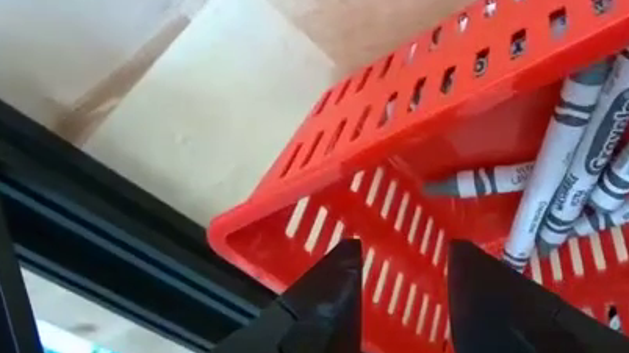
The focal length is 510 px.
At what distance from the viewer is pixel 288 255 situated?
12.9 centimetres

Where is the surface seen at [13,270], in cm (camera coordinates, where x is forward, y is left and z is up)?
(16.8, 9.4, -3.0)

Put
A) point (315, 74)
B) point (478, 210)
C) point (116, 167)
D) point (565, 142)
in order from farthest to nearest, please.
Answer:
point (116, 167) > point (478, 210) > point (315, 74) > point (565, 142)

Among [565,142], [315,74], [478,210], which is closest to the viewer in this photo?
[565,142]

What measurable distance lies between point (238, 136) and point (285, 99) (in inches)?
1.04

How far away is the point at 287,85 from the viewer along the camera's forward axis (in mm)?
153

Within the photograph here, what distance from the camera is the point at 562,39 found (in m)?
0.067

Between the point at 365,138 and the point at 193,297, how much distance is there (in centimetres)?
17.3

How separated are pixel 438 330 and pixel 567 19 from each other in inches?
4.64

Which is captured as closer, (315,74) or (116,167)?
(315,74)

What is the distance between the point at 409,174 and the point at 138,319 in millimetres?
162

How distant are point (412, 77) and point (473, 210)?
0.081m

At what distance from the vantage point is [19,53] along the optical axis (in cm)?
17.0

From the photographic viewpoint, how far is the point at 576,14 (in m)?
0.071

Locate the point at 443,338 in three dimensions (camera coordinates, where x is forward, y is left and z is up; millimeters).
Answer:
(164, -43, -54)

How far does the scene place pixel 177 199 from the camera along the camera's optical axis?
211 mm

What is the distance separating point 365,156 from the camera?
0.088m

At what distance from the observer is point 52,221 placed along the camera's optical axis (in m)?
0.207

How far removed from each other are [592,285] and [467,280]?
0.294 ft

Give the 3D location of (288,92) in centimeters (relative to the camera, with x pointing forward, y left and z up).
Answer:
(15.5, 0.7, 2.5)

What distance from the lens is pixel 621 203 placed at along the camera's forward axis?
0.442ft

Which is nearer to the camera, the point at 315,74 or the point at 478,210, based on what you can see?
the point at 315,74
